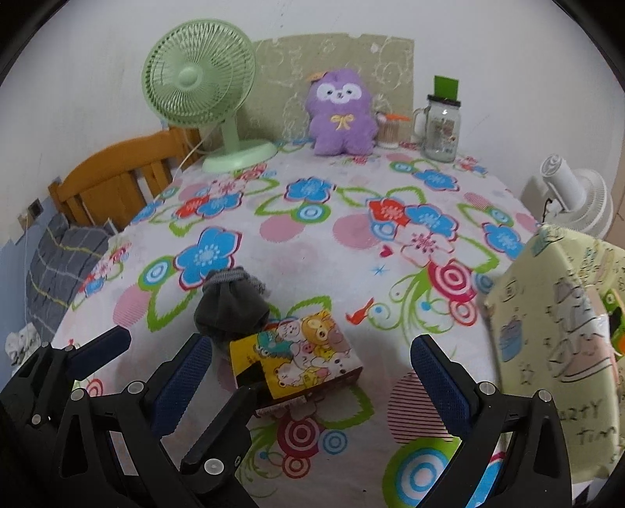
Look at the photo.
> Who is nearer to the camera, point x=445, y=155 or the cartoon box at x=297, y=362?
the cartoon box at x=297, y=362
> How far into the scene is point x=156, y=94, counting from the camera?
approximately 27.7 cm
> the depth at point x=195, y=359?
approximately 9.2 cm
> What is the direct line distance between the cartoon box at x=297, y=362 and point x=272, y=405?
approximately 3.1 cm
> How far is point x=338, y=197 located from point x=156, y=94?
approximately 38.0 cm
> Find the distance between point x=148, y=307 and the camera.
approximately 20.7 cm
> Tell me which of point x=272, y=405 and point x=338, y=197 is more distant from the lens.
point x=338, y=197
